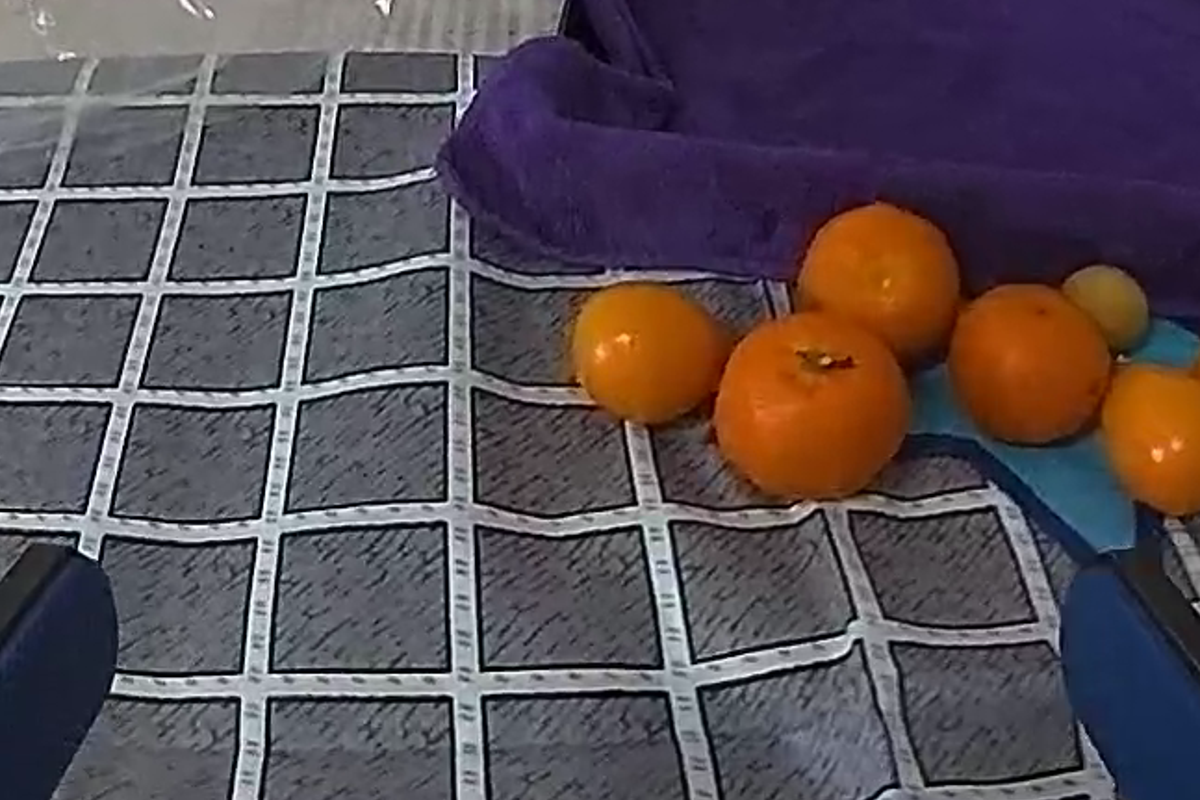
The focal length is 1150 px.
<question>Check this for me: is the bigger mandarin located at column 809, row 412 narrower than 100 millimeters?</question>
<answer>Yes</answer>
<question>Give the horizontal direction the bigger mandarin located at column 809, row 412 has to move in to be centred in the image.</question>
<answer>Left</answer>
